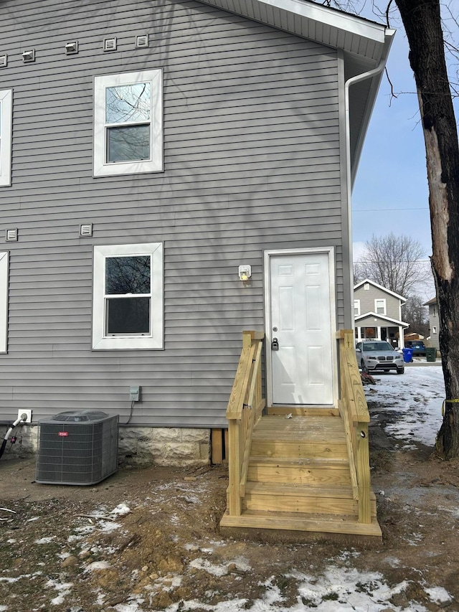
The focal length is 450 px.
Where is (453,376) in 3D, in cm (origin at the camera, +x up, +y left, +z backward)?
(-86, -273, -545)

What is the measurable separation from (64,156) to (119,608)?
5.72 metres

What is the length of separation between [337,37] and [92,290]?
178 inches

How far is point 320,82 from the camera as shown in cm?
578

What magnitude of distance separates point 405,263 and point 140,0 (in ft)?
147

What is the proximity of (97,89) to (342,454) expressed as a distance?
5.79 meters

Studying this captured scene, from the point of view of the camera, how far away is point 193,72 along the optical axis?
6145 mm

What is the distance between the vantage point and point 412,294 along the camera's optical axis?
48.6 metres

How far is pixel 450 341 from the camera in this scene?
18.1 ft

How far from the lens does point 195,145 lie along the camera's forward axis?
6.05 meters

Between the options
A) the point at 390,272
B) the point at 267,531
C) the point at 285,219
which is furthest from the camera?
the point at 390,272

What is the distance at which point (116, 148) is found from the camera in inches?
249

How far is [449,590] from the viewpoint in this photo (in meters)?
2.77

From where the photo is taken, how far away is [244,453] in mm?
4078

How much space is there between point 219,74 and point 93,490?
545 cm

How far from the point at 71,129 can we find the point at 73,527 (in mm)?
5225

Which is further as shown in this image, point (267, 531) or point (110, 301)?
point (110, 301)

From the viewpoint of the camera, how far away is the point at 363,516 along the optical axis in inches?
137

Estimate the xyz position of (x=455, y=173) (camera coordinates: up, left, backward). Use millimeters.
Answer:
(1637, -2799, -5555)

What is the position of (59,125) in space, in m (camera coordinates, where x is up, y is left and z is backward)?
(2.60, 2.45, -6.48)

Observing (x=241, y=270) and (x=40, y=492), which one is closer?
(x=40, y=492)

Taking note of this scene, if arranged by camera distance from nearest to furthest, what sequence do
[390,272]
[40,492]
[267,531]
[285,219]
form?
[267,531]
[40,492]
[285,219]
[390,272]
